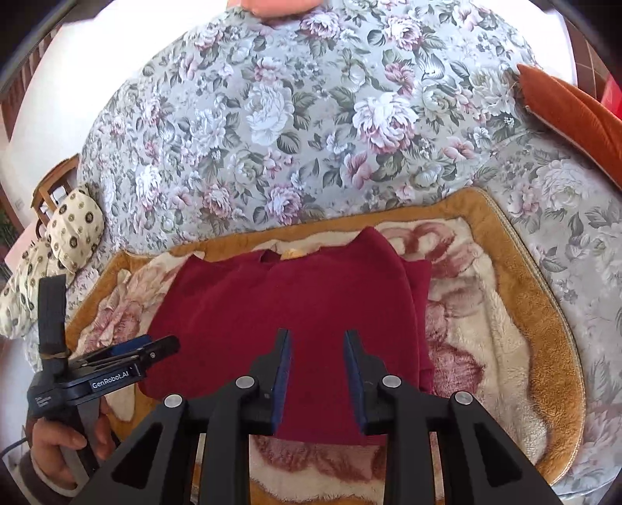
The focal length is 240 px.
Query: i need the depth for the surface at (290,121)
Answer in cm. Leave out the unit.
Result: 39.1
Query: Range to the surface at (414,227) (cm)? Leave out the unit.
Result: 35.8
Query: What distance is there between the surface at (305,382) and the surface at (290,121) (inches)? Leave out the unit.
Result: 17.3
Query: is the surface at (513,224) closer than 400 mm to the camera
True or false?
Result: True.
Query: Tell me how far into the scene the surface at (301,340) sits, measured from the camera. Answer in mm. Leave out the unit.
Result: 238
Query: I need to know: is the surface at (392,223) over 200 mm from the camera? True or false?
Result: True.
